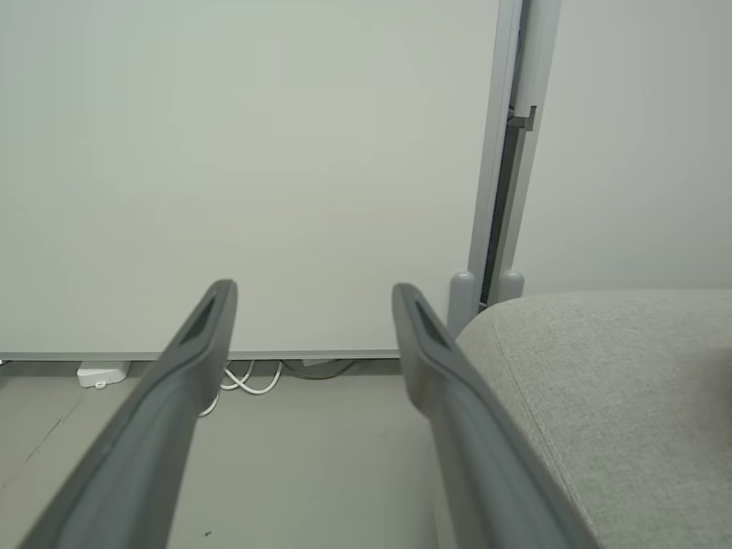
closer to viewer the seat near (x=612, y=389) vs the pale partition panel near (x=169, y=147)	the seat
sensor-to-surface at (x=107, y=143) distance	0.552 meters
the surface at (x=415, y=178) camera depth	0.609 meters
farther from viewpoint the surface at (x=531, y=191) vs the surface at (x=356, y=346)	the surface at (x=356, y=346)
